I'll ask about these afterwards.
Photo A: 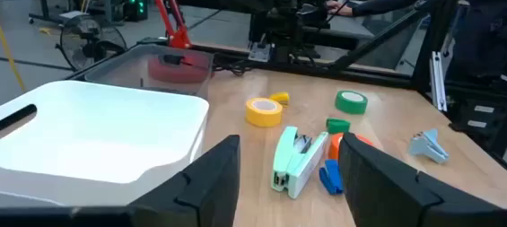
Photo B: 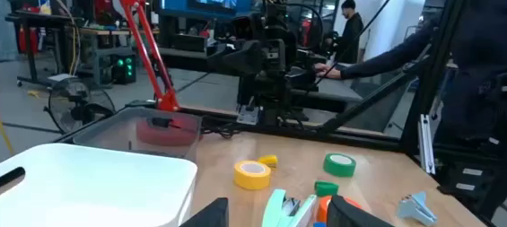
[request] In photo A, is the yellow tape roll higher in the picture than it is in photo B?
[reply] yes
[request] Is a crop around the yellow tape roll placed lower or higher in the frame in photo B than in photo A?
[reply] lower
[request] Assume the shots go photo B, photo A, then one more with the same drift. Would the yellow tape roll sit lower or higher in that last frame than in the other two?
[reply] higher
